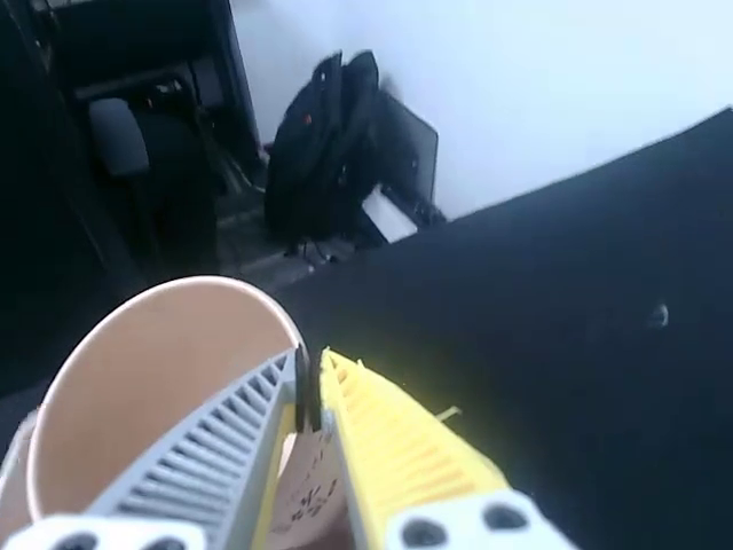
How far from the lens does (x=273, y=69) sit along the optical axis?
184.2cm

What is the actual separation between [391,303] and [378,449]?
36.2 centimetres

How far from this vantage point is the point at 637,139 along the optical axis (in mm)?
849

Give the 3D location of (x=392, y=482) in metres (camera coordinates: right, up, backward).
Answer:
(0.007, -0.036, -0.088)

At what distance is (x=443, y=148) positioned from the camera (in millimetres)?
1300

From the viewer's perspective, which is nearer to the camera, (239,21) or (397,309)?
(397,309)

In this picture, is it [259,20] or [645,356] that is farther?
[259,20]

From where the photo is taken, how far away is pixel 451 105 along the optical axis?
3.976ft

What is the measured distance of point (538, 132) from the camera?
102.3cm

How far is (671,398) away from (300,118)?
1.336 m

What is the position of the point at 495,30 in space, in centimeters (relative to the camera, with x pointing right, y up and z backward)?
(27.9, 45.9, -101.8)

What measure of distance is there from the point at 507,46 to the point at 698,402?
0.826m

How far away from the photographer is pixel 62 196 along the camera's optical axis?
70.6 centimetres

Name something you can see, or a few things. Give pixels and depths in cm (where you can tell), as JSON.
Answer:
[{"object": "beige paper cup", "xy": [160, 378]}, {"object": "backpack", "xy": [333, 126], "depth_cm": 145.9}]

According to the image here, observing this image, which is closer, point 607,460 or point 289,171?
point 607,460

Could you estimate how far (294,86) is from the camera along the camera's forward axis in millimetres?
1844

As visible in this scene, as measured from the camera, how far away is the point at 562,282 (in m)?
0.455
